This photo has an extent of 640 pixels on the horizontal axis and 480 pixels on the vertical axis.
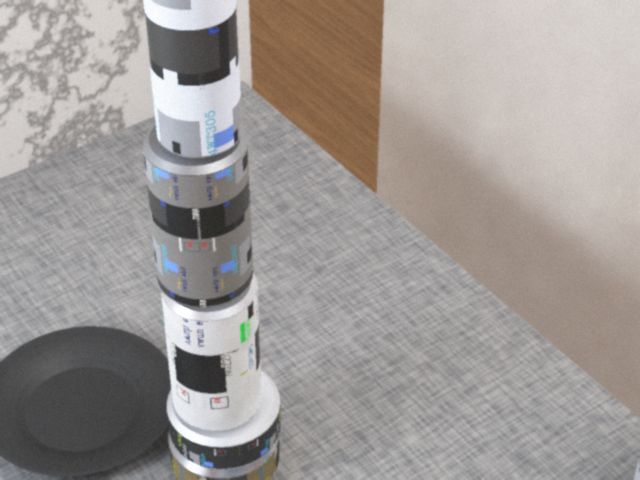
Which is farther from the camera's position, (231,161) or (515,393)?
(515,393)

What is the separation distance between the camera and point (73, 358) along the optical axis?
111.2 cm

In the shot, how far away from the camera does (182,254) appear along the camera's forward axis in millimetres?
860

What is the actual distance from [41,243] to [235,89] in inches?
19.18

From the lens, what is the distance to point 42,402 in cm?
108.1

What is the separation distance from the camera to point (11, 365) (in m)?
1.096

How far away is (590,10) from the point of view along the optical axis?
4.070 ft

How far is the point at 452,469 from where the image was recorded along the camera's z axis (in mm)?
1036

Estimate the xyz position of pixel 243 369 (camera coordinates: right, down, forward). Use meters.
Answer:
(-0.054, 0.091, 0.937)

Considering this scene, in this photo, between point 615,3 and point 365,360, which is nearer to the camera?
point 365,360

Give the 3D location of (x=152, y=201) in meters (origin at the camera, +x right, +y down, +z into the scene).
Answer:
(-0.107, -0.025, 0.849)

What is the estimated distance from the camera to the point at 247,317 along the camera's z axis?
2.984ft

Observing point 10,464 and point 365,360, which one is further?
point 365,360

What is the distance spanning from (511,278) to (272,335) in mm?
468

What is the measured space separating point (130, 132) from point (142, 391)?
1.186 ft

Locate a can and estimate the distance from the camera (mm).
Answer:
(200, 223), 840 mm

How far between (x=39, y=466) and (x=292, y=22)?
2.094 metres

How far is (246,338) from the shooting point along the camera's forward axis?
3.021 feet
